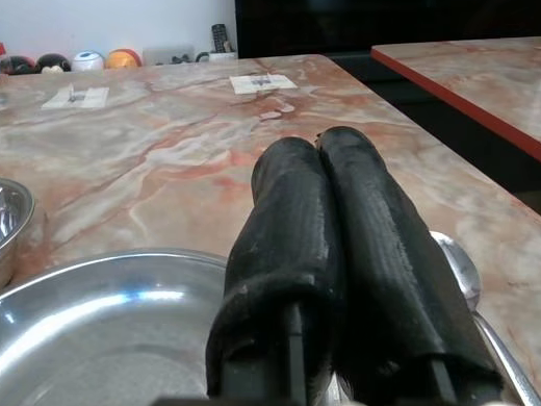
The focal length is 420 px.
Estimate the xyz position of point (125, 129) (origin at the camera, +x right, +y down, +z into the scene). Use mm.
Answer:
(-179, -91, 518)

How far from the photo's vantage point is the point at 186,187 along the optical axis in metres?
0.385

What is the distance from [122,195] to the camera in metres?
0.375

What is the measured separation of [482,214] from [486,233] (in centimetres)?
2.8

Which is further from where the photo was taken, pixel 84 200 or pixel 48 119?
pixel 48 119

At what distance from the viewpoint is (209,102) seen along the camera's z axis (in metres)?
0.608

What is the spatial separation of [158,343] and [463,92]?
0.540 meters

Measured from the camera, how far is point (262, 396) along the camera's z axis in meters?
0.069

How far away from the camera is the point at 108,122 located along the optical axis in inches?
21.42

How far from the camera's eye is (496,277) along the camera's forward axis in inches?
10.58

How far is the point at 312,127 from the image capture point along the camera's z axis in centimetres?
50.8

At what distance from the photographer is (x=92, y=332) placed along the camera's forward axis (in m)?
0.228

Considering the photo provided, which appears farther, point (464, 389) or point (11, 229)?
point (11, 229)

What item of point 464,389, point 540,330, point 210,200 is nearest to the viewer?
point 464,389

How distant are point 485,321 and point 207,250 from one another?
17.8 cm

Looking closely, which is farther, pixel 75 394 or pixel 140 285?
pixel 140 285

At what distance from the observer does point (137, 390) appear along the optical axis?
0.199 m

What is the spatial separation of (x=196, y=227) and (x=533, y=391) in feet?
0.756

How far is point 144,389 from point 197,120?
1.297 feet

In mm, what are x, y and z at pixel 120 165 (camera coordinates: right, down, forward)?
(-154, -40, 431)

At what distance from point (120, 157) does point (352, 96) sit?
13.52 inches

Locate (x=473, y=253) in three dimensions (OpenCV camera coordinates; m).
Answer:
(0.139, 0.034, 0.288)

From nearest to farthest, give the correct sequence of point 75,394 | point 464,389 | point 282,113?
point 464,389 < point 75,394 < point 282,113
